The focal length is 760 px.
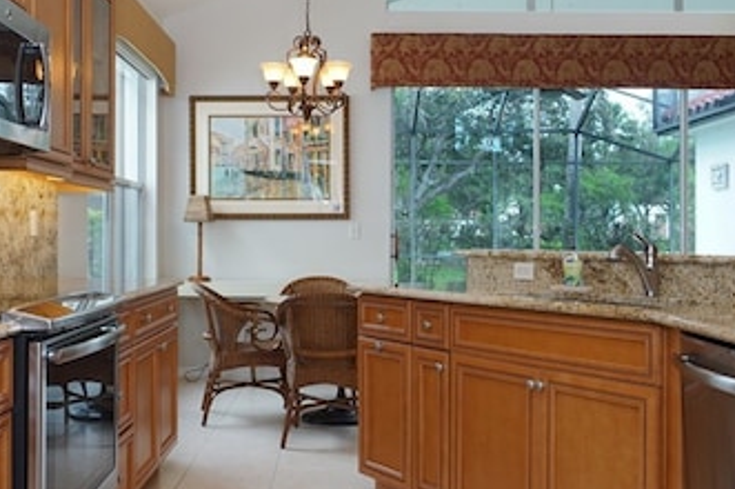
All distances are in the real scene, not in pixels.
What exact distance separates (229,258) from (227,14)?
1892 mm

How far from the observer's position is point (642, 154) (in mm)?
6108

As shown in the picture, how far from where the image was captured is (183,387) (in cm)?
538

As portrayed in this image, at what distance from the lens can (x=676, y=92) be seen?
238 inches

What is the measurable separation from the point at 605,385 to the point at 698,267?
0.72 metres

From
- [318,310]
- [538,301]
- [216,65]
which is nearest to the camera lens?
[538,301]

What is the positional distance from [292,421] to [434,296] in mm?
1594

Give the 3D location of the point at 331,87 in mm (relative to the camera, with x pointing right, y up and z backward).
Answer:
(-216, 917, -4409)

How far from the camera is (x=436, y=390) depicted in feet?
9.40

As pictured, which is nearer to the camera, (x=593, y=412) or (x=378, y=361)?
(x=593, y=412)

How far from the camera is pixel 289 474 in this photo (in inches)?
141

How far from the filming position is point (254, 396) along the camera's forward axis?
206 inches

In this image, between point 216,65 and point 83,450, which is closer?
point 83,450

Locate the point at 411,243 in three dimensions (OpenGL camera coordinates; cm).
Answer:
(33, 1, -594)

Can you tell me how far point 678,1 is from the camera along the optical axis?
6.00 m

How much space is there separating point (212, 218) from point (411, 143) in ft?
5.42

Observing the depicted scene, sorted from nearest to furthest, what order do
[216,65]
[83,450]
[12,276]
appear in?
[83,450] → [12,276] → [216,65]

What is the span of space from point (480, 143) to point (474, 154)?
102 mm

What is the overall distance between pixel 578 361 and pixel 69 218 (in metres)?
2.64

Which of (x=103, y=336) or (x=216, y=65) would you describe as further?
(x=216, y=65)

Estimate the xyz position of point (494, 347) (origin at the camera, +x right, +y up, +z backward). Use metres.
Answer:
(0.43, -0.35, -2.65)

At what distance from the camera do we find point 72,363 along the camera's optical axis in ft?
6.51

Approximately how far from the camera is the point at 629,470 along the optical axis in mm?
2284
